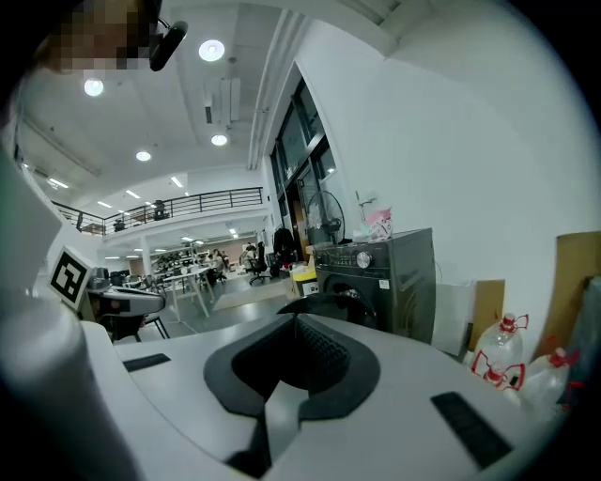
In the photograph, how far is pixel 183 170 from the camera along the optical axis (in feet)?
14.206

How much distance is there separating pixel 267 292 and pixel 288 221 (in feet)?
8.377

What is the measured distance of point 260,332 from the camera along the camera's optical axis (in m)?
0.076

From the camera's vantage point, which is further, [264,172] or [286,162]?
[264,172]

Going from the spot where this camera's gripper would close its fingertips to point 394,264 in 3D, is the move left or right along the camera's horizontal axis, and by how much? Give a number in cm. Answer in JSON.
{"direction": "right", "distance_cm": 36.9}

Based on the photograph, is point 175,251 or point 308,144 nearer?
point 308,144

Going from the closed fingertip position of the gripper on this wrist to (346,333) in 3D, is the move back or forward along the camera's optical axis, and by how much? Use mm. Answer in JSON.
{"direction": "back", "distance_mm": 34}

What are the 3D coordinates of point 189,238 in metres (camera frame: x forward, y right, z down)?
(5.004, -4.456, -0.224)

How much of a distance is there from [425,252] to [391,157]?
907 mm

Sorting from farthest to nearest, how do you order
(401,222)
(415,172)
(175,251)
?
(175,251)
(401,222)
(415,172)

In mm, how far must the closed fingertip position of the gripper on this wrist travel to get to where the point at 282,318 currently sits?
13

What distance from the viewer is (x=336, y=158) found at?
5.383ft

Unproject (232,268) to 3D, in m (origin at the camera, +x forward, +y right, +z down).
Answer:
(4.993, -2.432, 0.928)

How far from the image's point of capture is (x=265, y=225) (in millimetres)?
5989

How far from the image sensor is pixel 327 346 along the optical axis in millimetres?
71

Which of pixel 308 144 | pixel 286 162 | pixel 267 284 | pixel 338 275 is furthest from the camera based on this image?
pixel 286 162

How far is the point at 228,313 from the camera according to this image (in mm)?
2027

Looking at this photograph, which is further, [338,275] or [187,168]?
[187,168]

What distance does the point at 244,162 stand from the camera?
5427 mm

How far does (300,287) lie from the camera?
1.547 metres

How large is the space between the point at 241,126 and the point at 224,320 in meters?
5.859

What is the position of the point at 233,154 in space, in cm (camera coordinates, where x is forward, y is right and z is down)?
(504.2, -266.8, -372.9)

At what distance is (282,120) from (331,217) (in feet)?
12.047

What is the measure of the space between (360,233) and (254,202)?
5.665m

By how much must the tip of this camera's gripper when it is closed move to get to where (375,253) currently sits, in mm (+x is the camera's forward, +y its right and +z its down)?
(402, 311, -15)

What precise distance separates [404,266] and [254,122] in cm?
530.0

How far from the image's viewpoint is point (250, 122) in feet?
12.992
